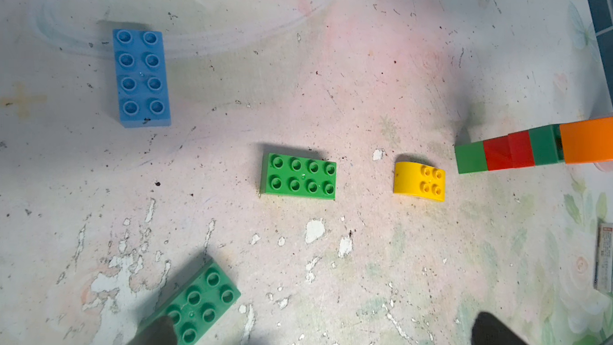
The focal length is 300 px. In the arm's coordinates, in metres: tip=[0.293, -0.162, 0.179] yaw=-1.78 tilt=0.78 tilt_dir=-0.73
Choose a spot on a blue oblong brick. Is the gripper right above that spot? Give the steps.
Blue oblong brick: pixel (140, 78)
Spot straight below the gripper: (231, 250)
Offset right in the image ≈ -0.073 m
Offset up in the image ≈ 0.116 m
Image right, in the arm's axes = (cos(yaw), sin(yaw)) = (cos(-1.78), sin(-1.78)) = (-0.208, -0.978)
Image up, in the arm's axes = (-sin(yaw), cos(yaw)) = (0.978, -0.208)
Move = offset right × image right + offset up × image up = -0.073 × (-0.208, -0.978) + 0.116 × (0.978, -0.208) = (0.129, 0.047) m
New position = tip + move = (0.293, -0.162) + (0.129, 0.047) = (0.422, -0.115) m
Distance to move = √(0.129² + 0.047²) = 0.137 m
Lined up (within 0.02 m)? 0.137 ≥ 0.02, so no
